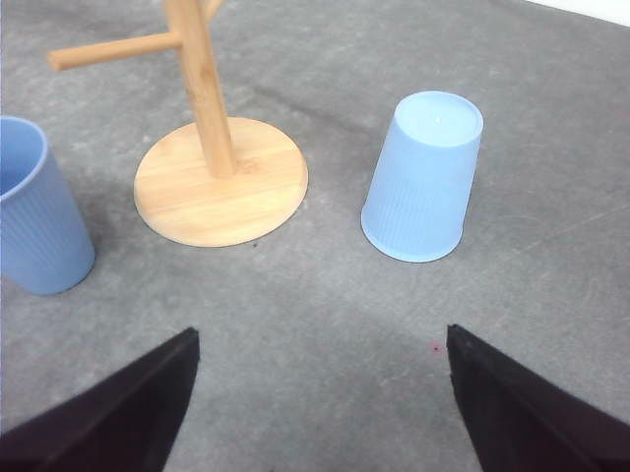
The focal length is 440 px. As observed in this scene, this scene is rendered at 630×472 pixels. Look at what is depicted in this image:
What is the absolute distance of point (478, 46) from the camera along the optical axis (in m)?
0.54

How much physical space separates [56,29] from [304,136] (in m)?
0.37

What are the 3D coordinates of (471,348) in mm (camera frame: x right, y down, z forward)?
(36, 28, 110)

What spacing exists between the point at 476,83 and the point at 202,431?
43.7 cm

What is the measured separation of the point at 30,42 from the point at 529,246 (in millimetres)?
604

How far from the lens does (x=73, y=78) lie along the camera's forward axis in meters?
0.50

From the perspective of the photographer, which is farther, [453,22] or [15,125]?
[453,22]

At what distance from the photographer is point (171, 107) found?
465mm

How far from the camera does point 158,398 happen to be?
0.10 m

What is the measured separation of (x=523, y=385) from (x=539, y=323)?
0.26 m

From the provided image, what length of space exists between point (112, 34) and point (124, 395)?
0.58 metres

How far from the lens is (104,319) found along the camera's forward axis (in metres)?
0.32

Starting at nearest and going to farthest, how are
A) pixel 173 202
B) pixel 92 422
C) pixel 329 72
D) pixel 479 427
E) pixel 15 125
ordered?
pixel 92 422 → pixel 479 427 → pixel 15 125 → pixel 173 202 → pixel 329 72

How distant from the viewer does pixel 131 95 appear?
1.565 feet

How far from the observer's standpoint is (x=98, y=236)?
0.36 meters

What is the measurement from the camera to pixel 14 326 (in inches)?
12.40

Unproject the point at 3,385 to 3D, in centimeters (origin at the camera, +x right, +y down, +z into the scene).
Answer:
(-20.8, 9.9, 28.9)

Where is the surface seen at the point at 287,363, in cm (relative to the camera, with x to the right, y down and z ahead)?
(-2.4, 8.7, 30.0)

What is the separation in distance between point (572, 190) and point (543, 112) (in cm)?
10.9

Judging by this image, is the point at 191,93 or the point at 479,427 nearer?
the point at 479,427

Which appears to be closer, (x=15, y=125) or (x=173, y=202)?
(x=15, y=125)

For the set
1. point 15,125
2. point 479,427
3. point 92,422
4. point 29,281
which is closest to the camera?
point 92,422

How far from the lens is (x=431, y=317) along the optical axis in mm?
322
